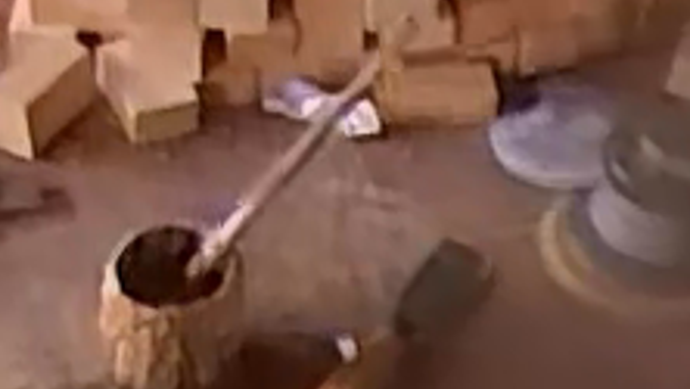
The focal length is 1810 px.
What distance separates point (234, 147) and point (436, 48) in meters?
0.14

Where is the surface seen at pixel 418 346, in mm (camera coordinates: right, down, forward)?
(38, 80, 949)

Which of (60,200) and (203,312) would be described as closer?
(203,312)

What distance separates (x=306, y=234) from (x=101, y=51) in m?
0.17

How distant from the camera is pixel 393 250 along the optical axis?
1.00 metres

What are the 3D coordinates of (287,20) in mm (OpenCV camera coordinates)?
(-34, -101, 1052)

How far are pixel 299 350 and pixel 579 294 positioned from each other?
0.594ft

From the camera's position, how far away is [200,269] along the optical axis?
888mm

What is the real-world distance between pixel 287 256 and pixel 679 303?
0.22 m

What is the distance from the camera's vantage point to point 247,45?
1068 mm

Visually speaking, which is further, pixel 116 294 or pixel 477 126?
pixel 477 126

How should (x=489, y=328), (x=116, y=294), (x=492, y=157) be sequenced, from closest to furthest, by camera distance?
(x=116, y=294), (x=489, y=328), (x=492, y=157)

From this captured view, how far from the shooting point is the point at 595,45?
113.4 centimetres

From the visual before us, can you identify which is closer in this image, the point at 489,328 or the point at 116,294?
the point at 116,294

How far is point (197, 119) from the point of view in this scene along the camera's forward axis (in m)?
1.05

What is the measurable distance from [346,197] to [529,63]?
184mm

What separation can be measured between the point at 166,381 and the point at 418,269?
168 mm

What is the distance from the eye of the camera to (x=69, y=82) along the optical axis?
3.489 ft

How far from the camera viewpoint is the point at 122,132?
1.07 metres

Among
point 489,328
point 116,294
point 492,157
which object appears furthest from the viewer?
point 492,157

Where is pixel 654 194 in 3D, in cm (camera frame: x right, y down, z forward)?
(17.6, 0.0, 102.9)

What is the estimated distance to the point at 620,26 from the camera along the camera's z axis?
3.696 feet

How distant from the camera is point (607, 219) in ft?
3.38
